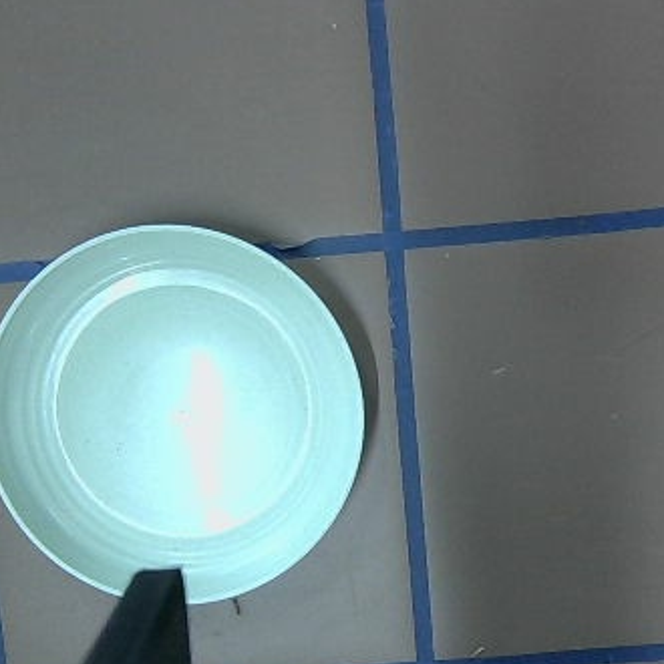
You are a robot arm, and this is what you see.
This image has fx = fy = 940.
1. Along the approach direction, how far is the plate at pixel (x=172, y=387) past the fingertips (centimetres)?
33.5 cm
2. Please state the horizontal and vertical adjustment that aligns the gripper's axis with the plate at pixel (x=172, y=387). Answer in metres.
left by 0.141 m, down by 0.047 m
